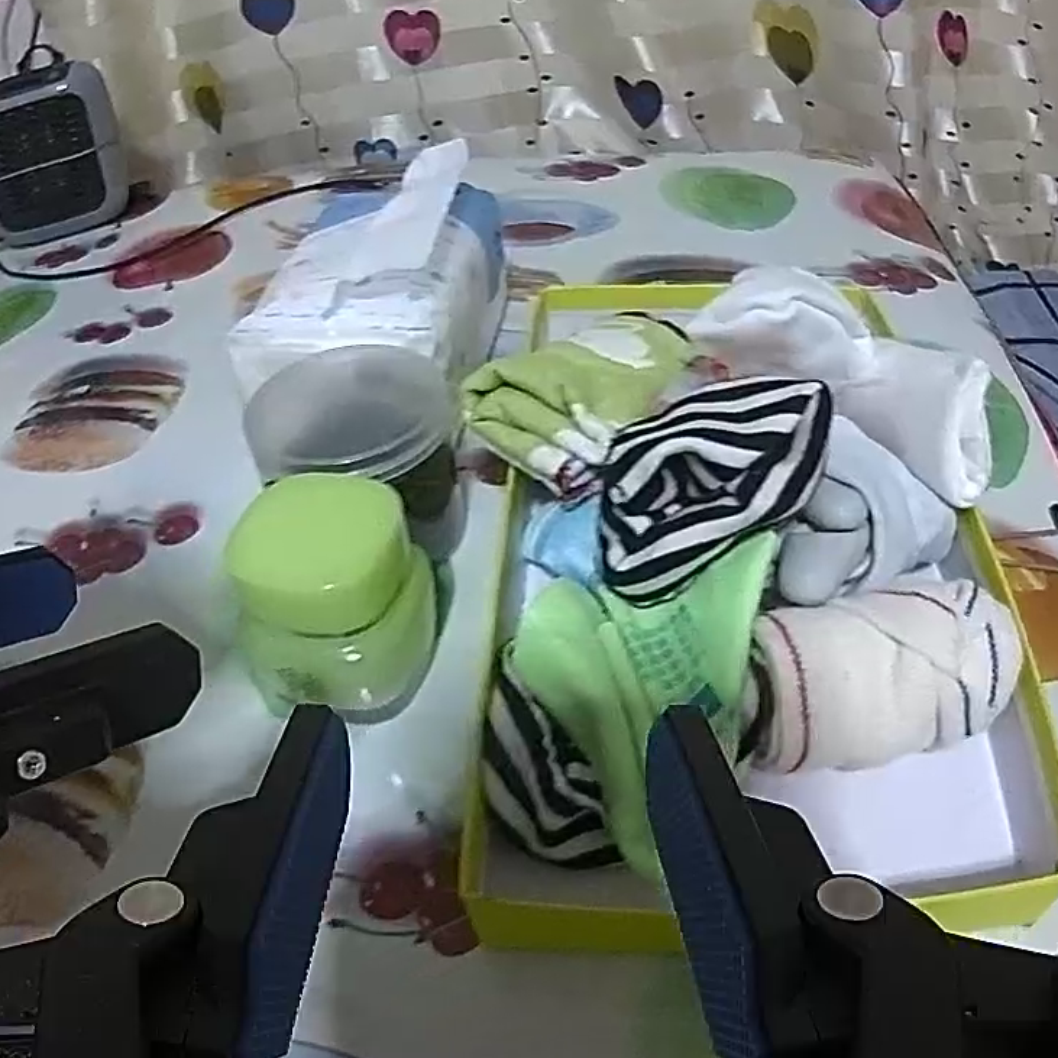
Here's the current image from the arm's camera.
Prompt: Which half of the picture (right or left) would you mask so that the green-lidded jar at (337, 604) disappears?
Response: Left

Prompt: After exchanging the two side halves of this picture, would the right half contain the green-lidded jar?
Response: Yes

